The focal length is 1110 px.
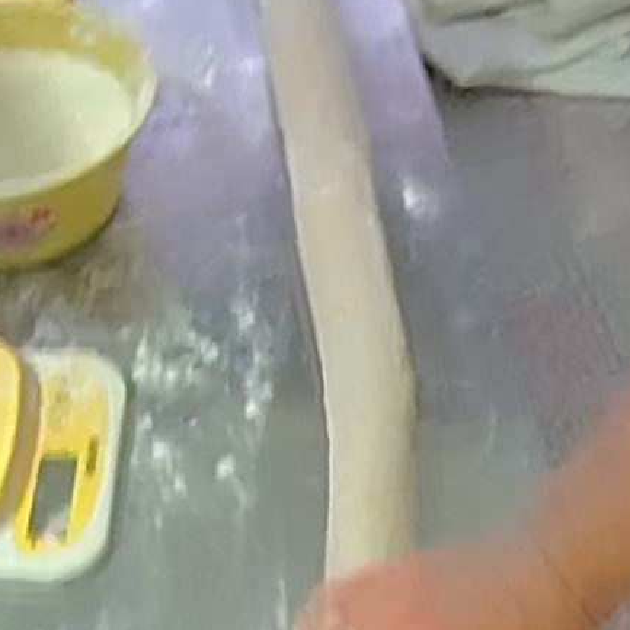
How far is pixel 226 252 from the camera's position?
2.382ft

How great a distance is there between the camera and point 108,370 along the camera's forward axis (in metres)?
0.650

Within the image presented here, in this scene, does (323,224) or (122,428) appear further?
(323,224)

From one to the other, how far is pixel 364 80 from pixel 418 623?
5.195 feet

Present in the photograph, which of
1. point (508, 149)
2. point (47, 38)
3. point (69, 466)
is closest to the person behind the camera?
point (69, 466)

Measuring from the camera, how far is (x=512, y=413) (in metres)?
0.650

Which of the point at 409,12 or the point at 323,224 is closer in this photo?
the point at 323,224

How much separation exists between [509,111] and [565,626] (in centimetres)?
166.7

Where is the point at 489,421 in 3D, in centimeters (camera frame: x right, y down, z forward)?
(9.8, 6.1, 64.0)

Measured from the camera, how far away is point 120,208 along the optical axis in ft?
2.439

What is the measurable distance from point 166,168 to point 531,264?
1091mm

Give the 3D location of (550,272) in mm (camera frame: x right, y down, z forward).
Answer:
(366, -65, 1785)

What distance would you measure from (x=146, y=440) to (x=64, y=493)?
0.058 meters

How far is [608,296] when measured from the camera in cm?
178.1

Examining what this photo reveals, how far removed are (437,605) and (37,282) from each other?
351 millimetres

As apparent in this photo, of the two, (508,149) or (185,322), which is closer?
(185,322)

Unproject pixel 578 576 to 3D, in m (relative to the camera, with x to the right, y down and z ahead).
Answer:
(0.109, 0.110, 0.472)

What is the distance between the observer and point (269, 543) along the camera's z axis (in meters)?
0.597

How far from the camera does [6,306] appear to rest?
698mm

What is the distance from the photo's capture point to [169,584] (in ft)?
1.857

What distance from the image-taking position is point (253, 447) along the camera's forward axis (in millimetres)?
630

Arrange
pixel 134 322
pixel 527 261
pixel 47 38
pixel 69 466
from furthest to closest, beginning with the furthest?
pixel 527 261 → pixel 47 38 → pixel 134 322 → pixel 69 466

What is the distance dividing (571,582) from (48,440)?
29.4 cm
